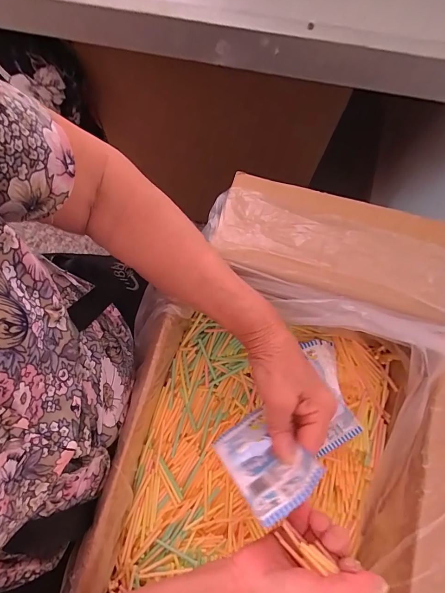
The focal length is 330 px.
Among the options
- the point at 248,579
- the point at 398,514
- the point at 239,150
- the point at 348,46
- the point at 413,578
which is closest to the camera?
the point at 248,579

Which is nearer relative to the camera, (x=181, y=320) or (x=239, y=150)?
(x=181, y=320)

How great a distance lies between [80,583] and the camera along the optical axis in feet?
0.820

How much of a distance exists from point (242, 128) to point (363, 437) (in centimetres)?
65.7

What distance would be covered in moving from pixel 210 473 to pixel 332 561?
0.533 feet

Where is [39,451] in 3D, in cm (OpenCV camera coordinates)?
(-13.1, 11.2, 21.0)

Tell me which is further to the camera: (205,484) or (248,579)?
(205,484)

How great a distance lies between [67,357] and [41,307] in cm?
4.4

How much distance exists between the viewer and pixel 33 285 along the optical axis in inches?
8.77

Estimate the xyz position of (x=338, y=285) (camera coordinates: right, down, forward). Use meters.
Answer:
(0.112, -0.006, 0.346)

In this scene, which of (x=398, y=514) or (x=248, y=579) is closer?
(x=248, y=579)

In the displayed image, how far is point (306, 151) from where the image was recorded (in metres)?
0.800

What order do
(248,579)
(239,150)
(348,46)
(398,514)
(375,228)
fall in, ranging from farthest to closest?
(239,150), (348,46), (375,228), (398,514), (248,579)

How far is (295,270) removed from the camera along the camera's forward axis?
348mm

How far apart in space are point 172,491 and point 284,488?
0.529 feet

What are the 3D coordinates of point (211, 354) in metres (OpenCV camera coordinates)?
(-0.016, 0.079, 0.418)

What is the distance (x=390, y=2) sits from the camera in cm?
56.4

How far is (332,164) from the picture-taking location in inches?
32.60

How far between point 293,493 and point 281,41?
0.516 metres

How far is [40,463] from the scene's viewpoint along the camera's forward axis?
213mm

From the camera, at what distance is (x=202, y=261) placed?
291mm

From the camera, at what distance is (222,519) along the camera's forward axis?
0.358m

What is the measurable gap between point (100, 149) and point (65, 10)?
0.345 meters
